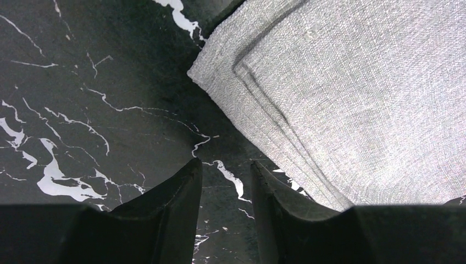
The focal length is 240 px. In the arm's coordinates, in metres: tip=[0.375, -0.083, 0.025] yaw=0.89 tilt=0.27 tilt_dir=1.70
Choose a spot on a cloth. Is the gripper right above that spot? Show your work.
Cloth: at (337, 89)
Where the gripper would land: (222, 152)
Gap right in the picture ≈ 0.068 m
Gap up in the picture ≈ 0.041 m
Picture right, in the arm's axes = (cos(yaw), sin(yaw)) = (cos(0.89), sin(0.89)) = (0.629, 0.777)
Picture up, in the arm's axes = (-sin(yaw), cos(yaw)) = (-0.777, 0.629)
Move = gap right × picture right + gap up × picture up = 0.068 × (0.629, 0.777) + 0.041 × (-0.777, 0.629) = (0.011, 0.079) m
Goal = tip + move = (0.375, -0.083) + (0.011, 0.079) = (0.386, -0.004) m
Length of the move = √(0.011² + 0.079²) = 0.080 m
Lined up (within 0.02 m)? 0.080 ≥ 0.02, so no
